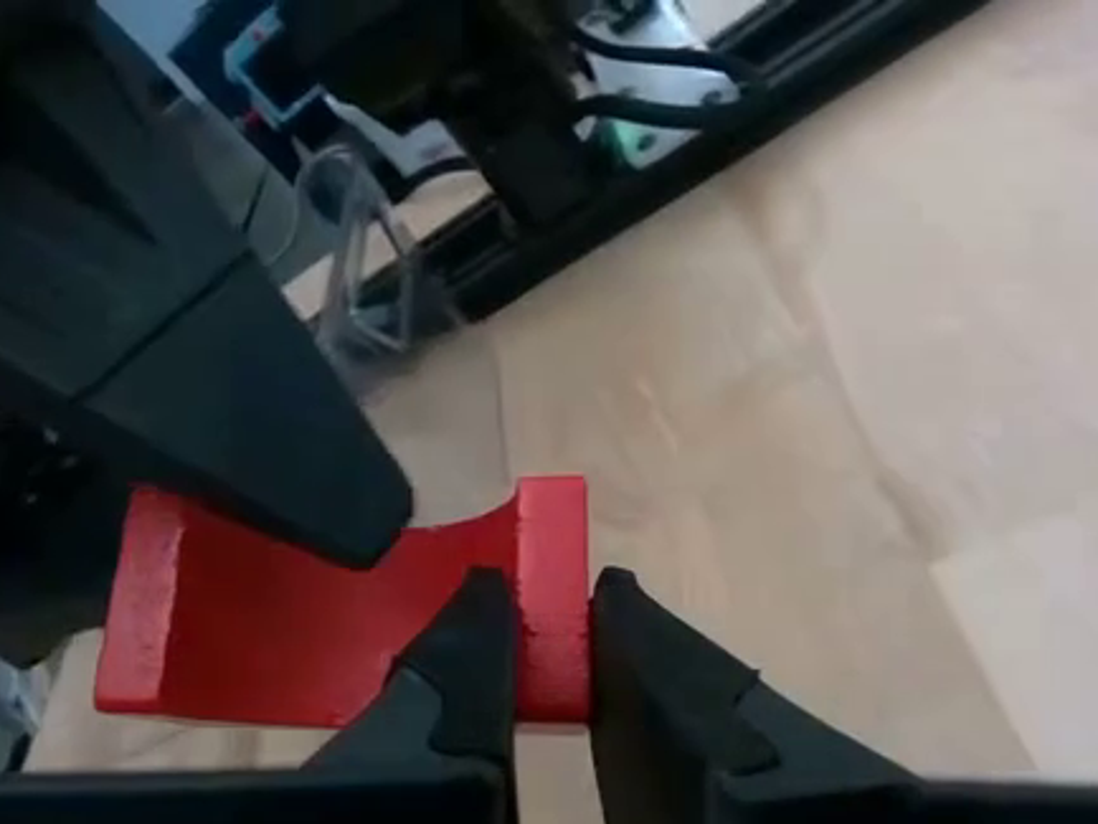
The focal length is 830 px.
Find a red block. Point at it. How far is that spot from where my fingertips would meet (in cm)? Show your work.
Where the fingertips would meet: at (569, 599), depth: about 10.9 cm
Red block: at (259, 635), depth: about 11.0 cm
Forward = object depth - fingertip depth = 11.0 - 10.9 = 0.1 cm
Right of the fingertips: about -4.1 cm
Down from the fingertips: about 0.5 cm
Straight-line distance = sqrt(forward^2 + right^2 + down^2) = sqrt(0.1^2 + (-4.1)^2 + 0.5^2) = 4.1 cm
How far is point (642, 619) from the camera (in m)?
0.09
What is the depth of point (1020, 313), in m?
0.22
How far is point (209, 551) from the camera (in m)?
0.11
